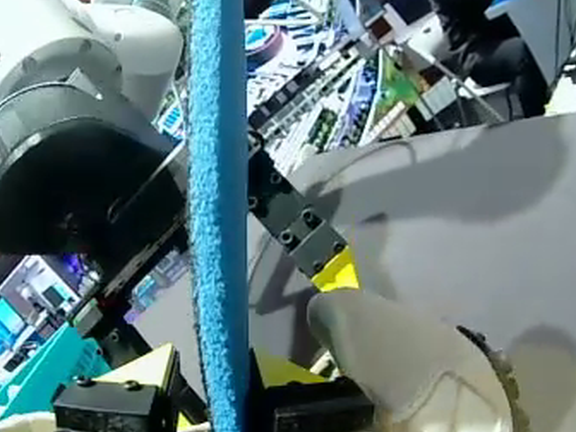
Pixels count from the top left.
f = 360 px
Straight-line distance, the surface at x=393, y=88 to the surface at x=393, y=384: 262.3cm.
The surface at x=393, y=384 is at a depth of 8.2cm.
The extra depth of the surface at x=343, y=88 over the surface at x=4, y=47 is 226.7cm.
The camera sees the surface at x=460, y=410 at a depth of 7.6cm.
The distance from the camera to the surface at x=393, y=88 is 241.4cm.
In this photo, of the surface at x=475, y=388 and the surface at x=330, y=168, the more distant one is the surface at x=330, y=168.
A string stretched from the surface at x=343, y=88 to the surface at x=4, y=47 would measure 246.3cm.
